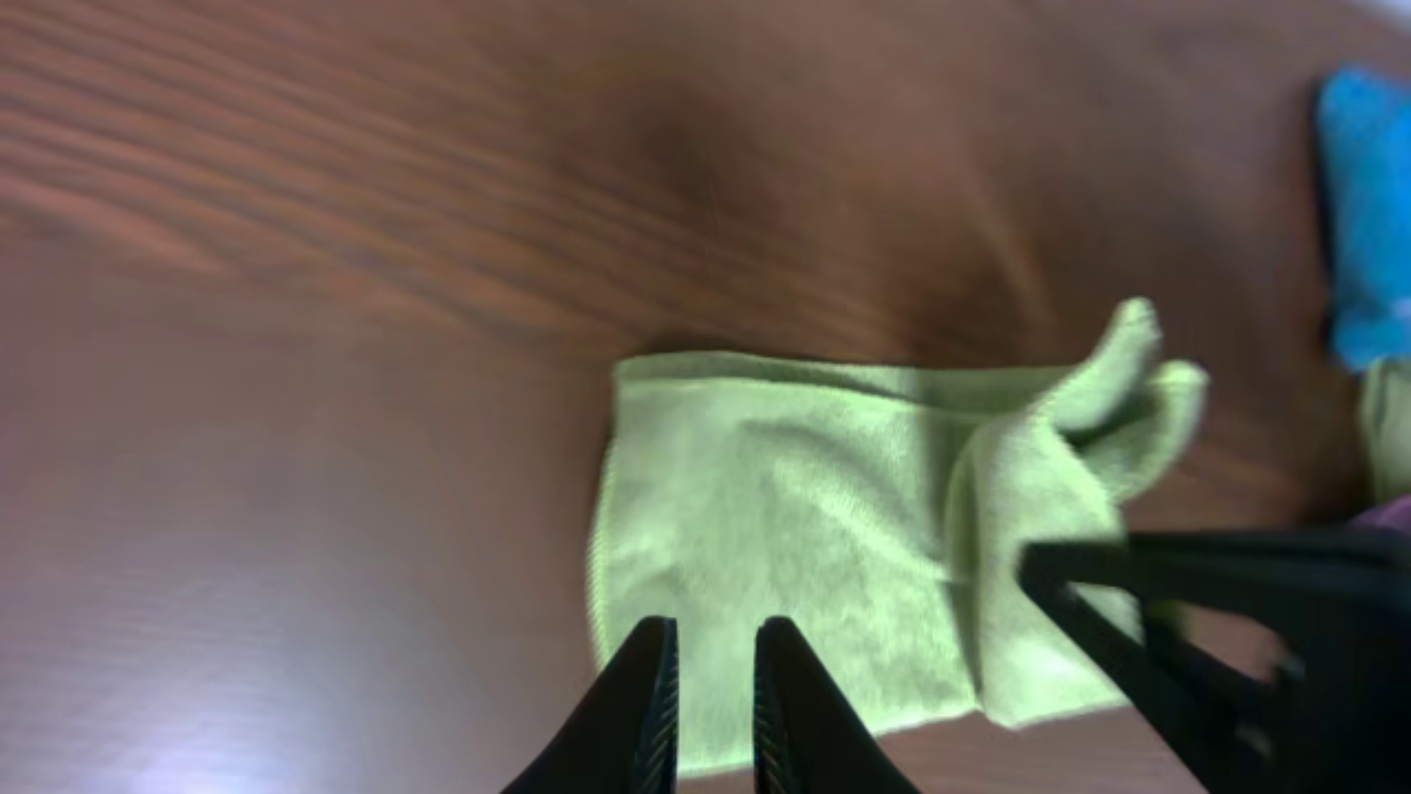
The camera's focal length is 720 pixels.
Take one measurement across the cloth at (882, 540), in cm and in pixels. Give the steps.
Actual size ~ 17.3 cm
Endpoints: (590, 574), (1118, 514)
Apparent size = sqrt((1118 - 590)**2 + (574 - 514)**2) = 531 px
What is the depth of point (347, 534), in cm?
23.8
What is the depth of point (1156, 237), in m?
0.384
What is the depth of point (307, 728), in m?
0.228
